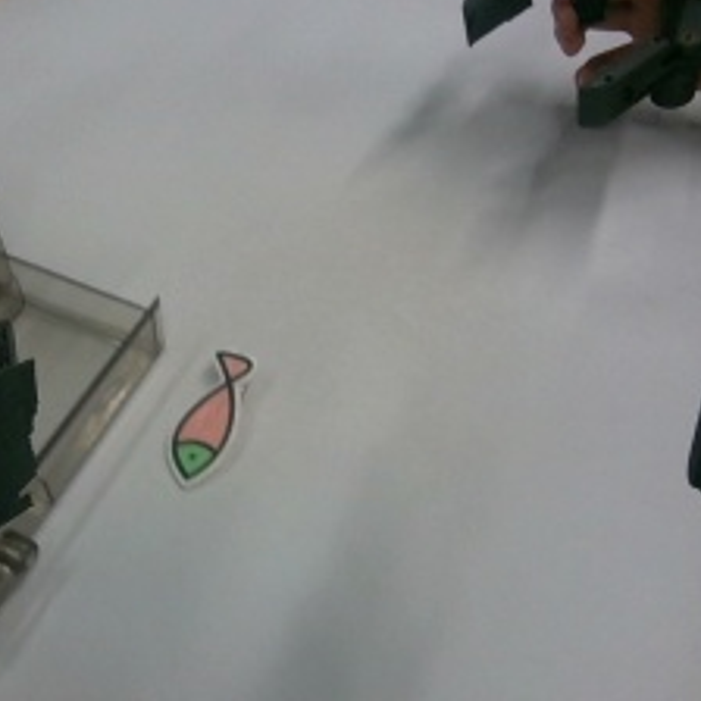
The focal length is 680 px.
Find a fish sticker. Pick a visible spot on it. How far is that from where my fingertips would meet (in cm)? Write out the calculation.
Where the fingertips would meet: pixel (352, 371), depth: about 11.4 cm
Fish sticker: pixel (204, 430), depth: about 25.5 cm
Forward = object depth - fingertip depth = 25.5 - 11.4 = 14.1 cm
Right of the fingertips: about -4.3 cm
Down from the fingertips: about 3.1 cm
Straight-line distance = sqrt(forward^2 + right^2 + down^2) = sqrt(14.1^2 + (-4.3)^2 + 3.1^2) = 15.1 cm
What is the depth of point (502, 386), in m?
0.28
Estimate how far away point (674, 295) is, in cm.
32.0
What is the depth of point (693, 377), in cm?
28.9
